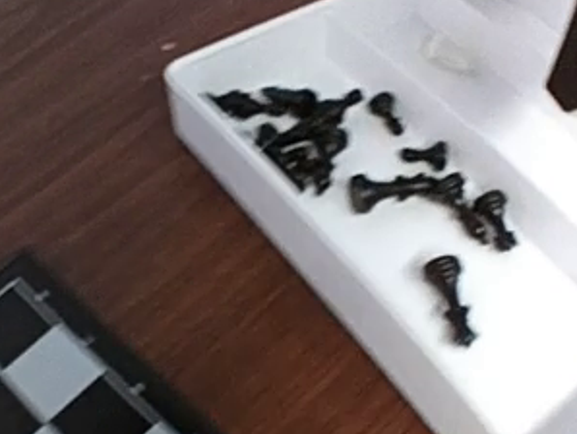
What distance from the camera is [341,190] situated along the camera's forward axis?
324 millimetres

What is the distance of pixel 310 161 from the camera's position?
32.6 centimetres

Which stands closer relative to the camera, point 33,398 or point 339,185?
point 33,398

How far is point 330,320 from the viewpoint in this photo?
0.285 meters

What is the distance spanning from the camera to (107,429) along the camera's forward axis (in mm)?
234

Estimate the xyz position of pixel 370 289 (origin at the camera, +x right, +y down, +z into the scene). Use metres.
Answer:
(0.032, 0.028, 0.250)

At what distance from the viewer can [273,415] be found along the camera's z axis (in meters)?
0.257

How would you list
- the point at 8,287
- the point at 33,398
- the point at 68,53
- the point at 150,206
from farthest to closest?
the point at 68,53 → the point at 150,206 → the point at 8,287 → the point at 33,398

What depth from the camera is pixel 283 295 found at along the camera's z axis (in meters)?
0.292

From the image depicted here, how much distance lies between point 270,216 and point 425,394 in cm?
10.7

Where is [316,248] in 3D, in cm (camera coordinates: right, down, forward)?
(1.2, 1.3, 27.5)

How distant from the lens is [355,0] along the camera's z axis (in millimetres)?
374

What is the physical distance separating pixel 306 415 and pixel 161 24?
27.7cm

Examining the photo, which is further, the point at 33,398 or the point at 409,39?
the point at 409,39

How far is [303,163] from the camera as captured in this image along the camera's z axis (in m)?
0.325

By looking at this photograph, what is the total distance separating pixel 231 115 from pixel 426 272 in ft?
0.450

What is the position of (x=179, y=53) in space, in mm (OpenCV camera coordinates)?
(-66, -102, 394)

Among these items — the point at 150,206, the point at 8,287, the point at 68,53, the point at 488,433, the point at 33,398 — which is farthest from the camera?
the point at 68,53

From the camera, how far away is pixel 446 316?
0.905 feet

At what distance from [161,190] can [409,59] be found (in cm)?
17.5

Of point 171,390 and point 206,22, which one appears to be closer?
point 171,390

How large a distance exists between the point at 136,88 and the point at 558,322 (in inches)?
10.40

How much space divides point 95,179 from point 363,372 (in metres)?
0.169
